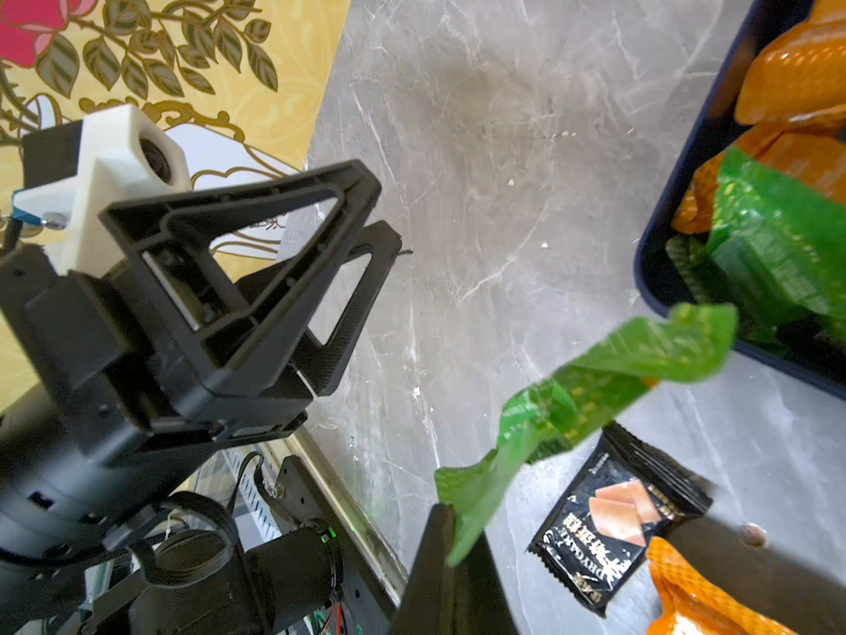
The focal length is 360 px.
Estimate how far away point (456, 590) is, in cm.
6.5
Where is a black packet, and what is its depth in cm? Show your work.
Pixel: (589, 545)
Opposite edges: (552, 574), (667, 456)
Span in the image = √((667 − 552)² + (574 − 456)²) = 165 px
Physical span ≈ 8.3 cm
Distance = focal length × physical span ÷ span in the image = 360 × 8.3 ÷ 165 = 18.1 cm
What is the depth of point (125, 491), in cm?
11.7
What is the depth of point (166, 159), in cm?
16.6
